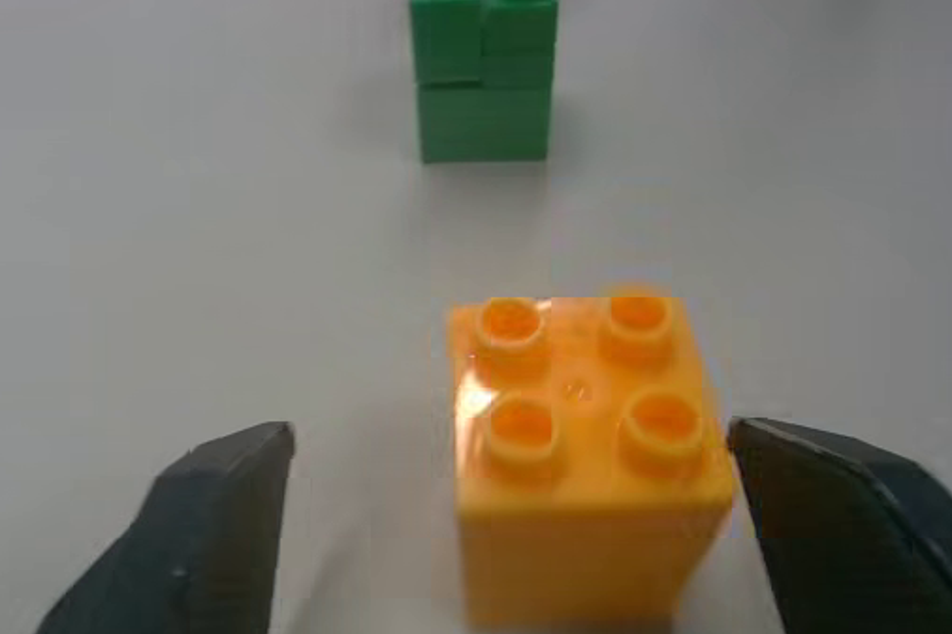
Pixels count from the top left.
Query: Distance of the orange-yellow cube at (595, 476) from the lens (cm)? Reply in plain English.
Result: From where the picture was taken, the orange-yellow cube at (595, 476) is about 8.2 cm away.
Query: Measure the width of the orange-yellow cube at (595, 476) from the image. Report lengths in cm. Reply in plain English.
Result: The width of the orange-yellow cube at (595, 476) is 3.0 cm.
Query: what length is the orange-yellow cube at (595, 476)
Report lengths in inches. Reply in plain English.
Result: At its longest, the orange-yellow cube at (595, 476) measures roughly 1.7 in.
